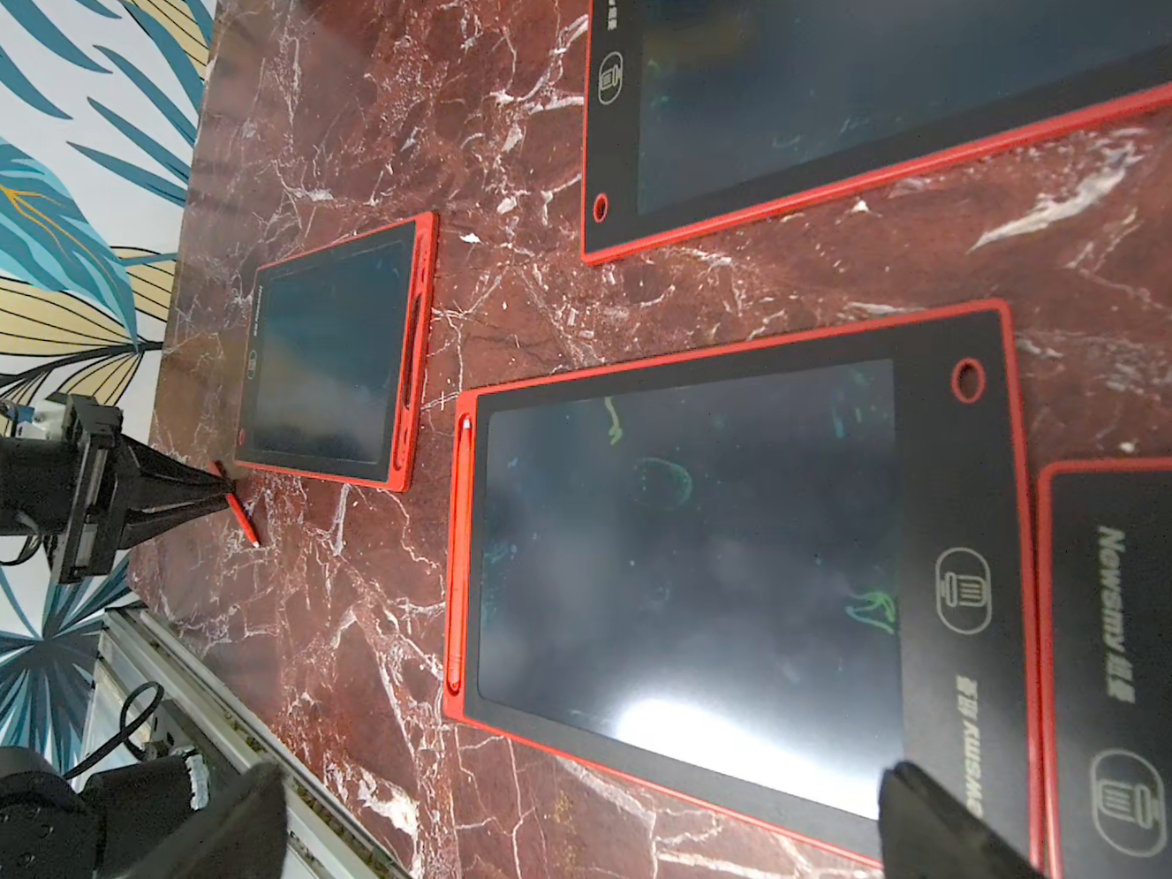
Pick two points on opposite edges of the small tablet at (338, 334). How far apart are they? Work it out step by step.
True size ≈ 14.1 cm
Opposite edges: (322, 476), (350, 239)
Apparent size = √((350 − 322)² + (476 − 239)²) = 239 px
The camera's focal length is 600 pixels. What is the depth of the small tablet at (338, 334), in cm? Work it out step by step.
Distance = focal length × true size / apparent size = 600 × 14.1 / 239 = 35.4 cm
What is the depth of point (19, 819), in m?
0.327
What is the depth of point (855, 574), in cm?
17.4
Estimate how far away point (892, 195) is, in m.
0.181
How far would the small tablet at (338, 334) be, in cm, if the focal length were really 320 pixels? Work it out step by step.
Distance = focal length × true size / apparent size = 320 × 14.1 / 239 = 18.9 cm
